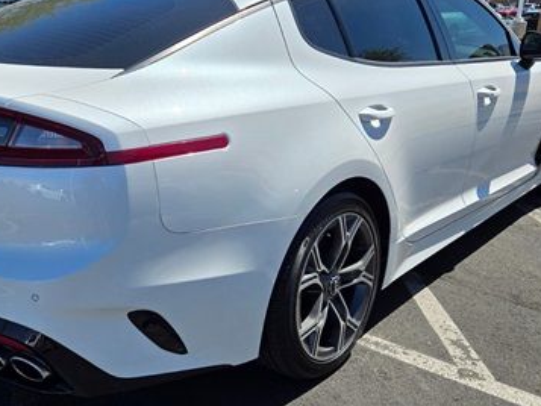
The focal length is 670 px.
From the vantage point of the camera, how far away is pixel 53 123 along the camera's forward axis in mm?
1844

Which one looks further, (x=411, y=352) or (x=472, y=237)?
(x=472, y=237)

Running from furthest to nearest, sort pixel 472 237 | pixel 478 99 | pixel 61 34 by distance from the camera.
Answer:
pixel 472 237, pixel 478 99, pixel 61 34

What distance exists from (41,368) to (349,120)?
148 cm

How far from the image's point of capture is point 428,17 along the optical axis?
3583mm

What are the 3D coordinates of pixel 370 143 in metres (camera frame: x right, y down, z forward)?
(0.40, -0.24, 2.78)

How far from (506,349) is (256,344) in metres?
1.42

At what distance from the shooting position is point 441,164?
336cm

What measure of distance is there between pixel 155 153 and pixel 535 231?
3656 millimetres

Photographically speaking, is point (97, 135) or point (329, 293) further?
point (329, 293)

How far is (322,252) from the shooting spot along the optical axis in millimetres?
2706

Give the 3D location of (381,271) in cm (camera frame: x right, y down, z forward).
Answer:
(50, 32, 310)

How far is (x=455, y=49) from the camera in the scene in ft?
12.2

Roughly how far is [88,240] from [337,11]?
1.64 metres

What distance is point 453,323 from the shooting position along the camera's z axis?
3.46m

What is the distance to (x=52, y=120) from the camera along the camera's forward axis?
1.84 m

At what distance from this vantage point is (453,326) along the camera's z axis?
3423mm

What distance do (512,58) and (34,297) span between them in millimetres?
3450

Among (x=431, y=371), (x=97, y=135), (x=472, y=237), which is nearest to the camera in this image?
(x=97, y=135)

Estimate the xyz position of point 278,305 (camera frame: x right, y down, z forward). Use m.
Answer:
(0.02, 0.38, 2.45)

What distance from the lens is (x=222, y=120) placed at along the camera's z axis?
215cm

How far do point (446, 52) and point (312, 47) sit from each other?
3.84ft

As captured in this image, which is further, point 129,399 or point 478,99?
point 478,99
